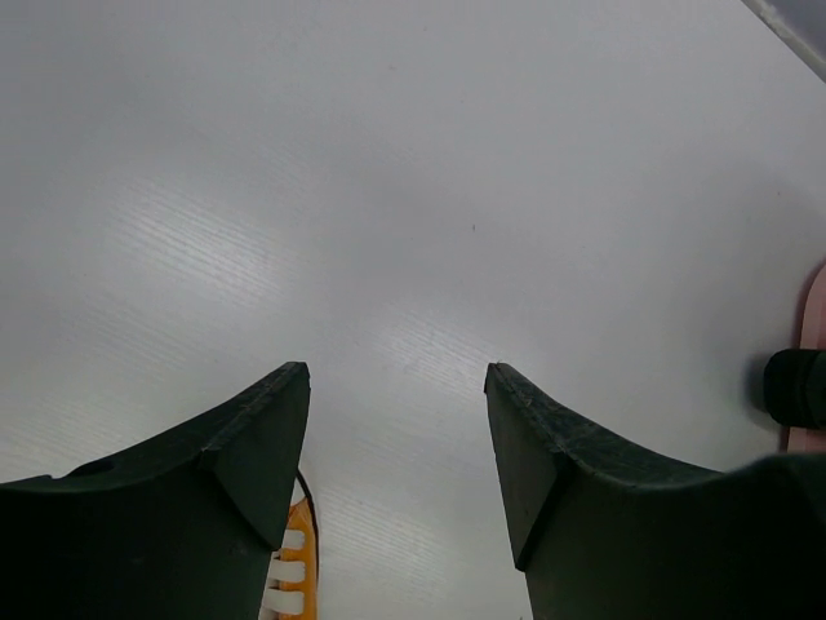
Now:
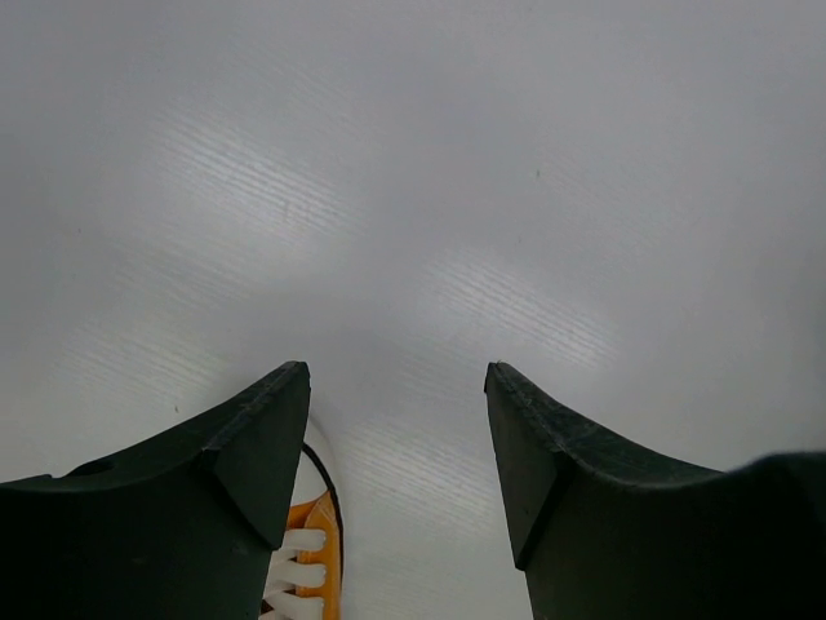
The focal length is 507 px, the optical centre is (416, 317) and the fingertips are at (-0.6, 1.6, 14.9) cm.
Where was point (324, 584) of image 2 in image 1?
[304, 581]
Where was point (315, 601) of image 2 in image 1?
[296, 594]
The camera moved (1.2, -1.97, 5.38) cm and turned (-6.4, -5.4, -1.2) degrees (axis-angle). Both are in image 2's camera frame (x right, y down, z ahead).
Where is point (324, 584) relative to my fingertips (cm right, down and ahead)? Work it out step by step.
In image 1: (304, 581)
Lens distortion: small
Without the rotation = (304, 581) rotated by (6.4, 5.4, 1.2) degrees = (353, 507)
Shift in y = 507 - 584 = -77 px
Pixels from centre = 507 - 317 = 190 px
Depth = (focal length * move down - pixels from centre * move ahead) / shift = (507 * (-1.97) - 190 * 5.38) / (-77) = (-998.79 - 1022.2) / (-77) = -2020.99 / (-77) = 26.2 cm
Right of the camera = (x - centre x) * depth / focal length = (324 - 416) * 26.2 / 507 = -4.8 cm
Down from the camera = (y - centre y) * depth / focal length = (584 - 317) * 26.2 / 507 = 13.8 cm
Offset = (right, down, depth) - fingertips = (-4.8, 13.8, 26.2) - (-0.6, 1.6, 14.9) = (-4.2, 12.2, 11.3) cm
Would closing now pinch that exact spot? no
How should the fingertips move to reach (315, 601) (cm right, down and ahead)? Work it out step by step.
In image 1: (296, 594)
Lens distortion: small
Without the rotation = (296, 594) rotated by (6.4, 5.4, 1.2) degrees = (346, 519)
Shift in y = 519 - 601 = -82 px
Pixels from centre = 519 - 317 = 202 px
Depth = (focal length * move down - pixels from centre * move ahead) / shift = (507 * (-1.97) - 202 * 5.38) / (-82) = (-998.79 - 1086.76) / (-82) = -2085.55 / (-82) = 25.4 cm
Right of the camera ≈ -5.2 cm
Down from the camera ≈ 14.3 cm
Offset = (right, down, depth) - fingertips = (-5.2, 14.3, 25.4) - (-0.6, 1.6, 14.9) = (-4.6, 12.7, 10.5) cm
Would closing now pinch that exact spot? no
